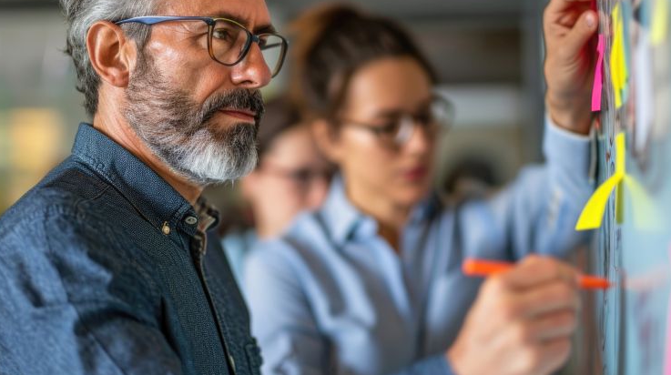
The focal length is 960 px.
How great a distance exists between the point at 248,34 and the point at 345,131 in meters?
0.65

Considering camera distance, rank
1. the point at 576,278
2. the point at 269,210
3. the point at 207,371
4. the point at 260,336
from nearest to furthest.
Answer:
1. the point at 207,371
2. the point at 576,278
3. the point at 260,336
4. the point at 269,210

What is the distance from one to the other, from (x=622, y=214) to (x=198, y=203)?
482mm

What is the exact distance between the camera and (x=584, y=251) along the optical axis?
4.17 feet

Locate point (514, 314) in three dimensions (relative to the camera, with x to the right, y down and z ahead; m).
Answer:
(0.22, 0.15, 1.15)

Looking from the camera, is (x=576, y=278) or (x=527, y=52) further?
(x=527, y=52)

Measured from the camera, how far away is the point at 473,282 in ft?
5.07

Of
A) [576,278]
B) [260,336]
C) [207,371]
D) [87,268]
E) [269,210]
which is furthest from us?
[269,210]

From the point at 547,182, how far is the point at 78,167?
2.65 feet

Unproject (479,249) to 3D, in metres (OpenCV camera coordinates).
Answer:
(0.23, 0.10, 1.55)

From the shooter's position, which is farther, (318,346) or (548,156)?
(318,346)

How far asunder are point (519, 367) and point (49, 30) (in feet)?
6.20

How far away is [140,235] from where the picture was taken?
836mm

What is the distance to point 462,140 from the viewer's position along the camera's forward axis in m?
3.03

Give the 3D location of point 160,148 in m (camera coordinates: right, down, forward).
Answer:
(-0.17, -0.04, 0.93)

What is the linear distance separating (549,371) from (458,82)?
170cm

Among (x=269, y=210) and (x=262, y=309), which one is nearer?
(x=262, y=309)

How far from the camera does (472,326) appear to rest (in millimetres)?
1164

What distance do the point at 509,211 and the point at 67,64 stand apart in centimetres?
152

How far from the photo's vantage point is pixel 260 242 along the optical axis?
6.70 feet

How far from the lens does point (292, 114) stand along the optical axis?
2.07 m

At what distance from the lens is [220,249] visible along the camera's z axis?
1185mm

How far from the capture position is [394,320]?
1.47 metres
